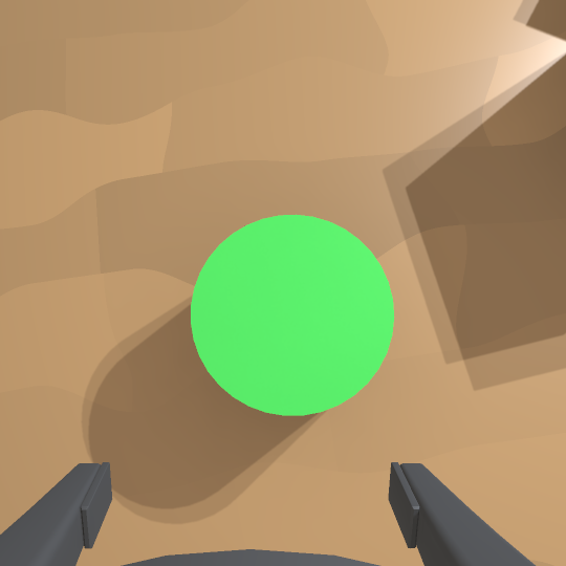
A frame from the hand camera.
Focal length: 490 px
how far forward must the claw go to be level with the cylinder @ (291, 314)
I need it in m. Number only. 0.026
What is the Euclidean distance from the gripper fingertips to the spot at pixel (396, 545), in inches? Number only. 2.5
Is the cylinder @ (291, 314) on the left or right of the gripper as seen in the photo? right
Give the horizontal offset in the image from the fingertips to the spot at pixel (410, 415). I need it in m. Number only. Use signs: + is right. 0.050
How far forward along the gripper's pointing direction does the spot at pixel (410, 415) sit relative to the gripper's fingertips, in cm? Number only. 3.9
